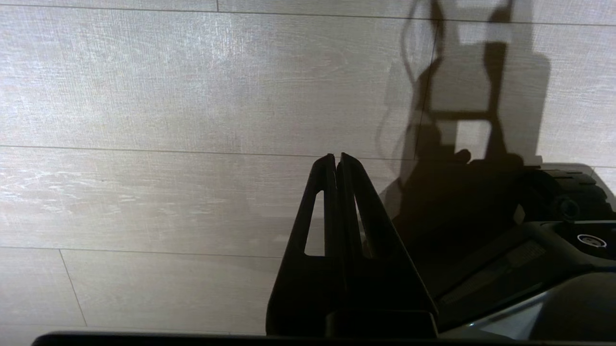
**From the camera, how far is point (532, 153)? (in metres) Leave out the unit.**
0.479

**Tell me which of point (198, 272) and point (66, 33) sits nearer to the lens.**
point (66, 33)

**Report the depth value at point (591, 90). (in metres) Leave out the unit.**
0.440

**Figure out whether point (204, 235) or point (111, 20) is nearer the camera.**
point (111, 20)

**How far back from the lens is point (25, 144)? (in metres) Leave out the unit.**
0.494

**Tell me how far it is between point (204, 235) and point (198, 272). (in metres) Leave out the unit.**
0.091

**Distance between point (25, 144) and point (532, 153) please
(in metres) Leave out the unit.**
0.793

